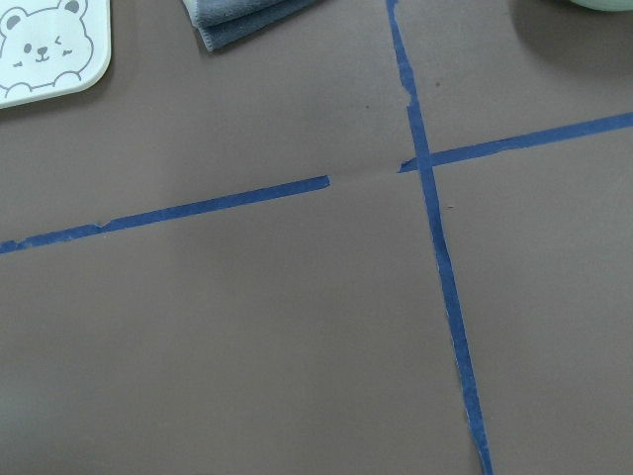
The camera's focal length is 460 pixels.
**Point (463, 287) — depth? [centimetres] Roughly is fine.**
32 centimetres from the camera.

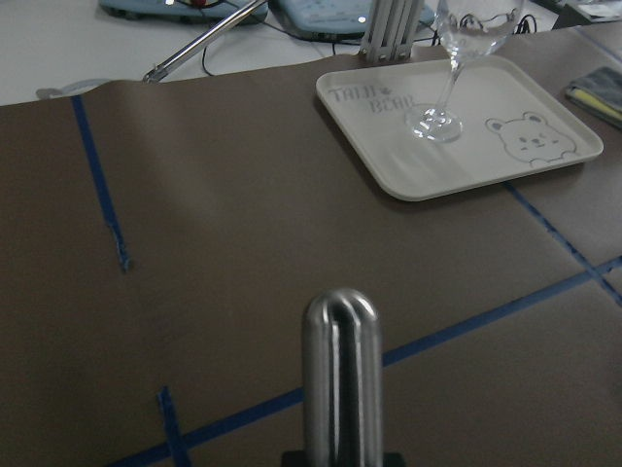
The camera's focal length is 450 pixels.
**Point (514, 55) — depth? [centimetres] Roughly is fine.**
68 centimetres from the camera.

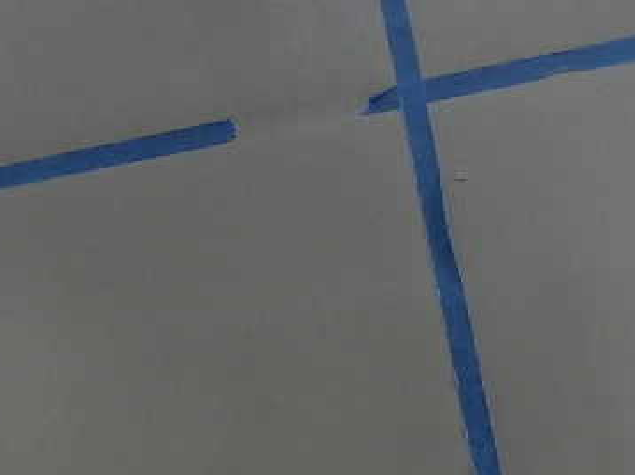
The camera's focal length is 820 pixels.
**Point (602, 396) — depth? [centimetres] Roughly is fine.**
31 centimetres from the camera.

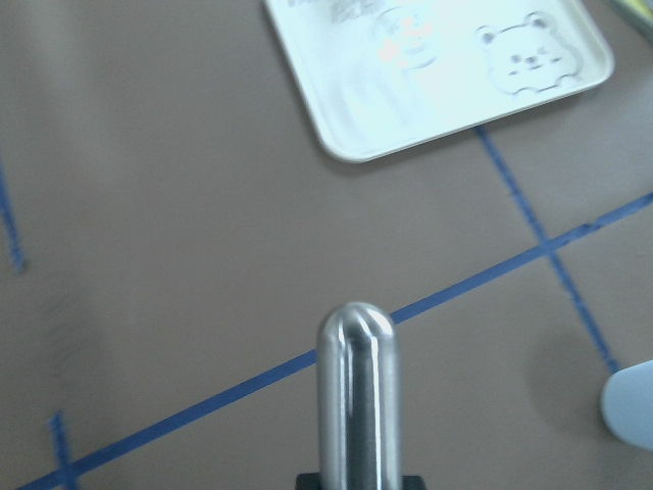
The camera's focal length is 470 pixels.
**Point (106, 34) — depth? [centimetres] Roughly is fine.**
43 centimetres from the camera.

